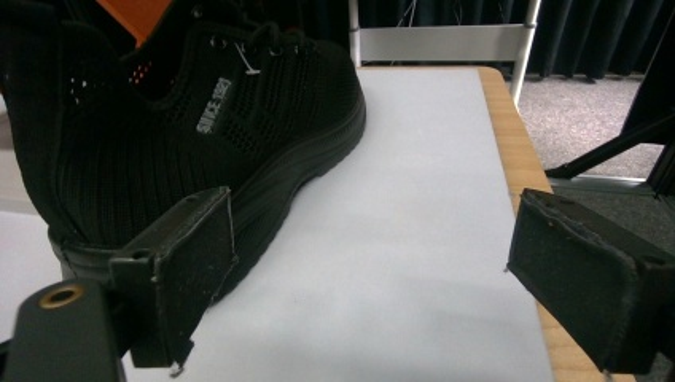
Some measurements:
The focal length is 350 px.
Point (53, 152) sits 4.8 inches from the camera.
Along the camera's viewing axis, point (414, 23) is 71.7 inches out.
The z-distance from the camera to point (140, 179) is 5.7 inches.
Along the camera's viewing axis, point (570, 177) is 45.8 inches out.
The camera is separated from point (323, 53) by 10.0 inches.
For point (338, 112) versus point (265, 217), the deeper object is point (338, 112).
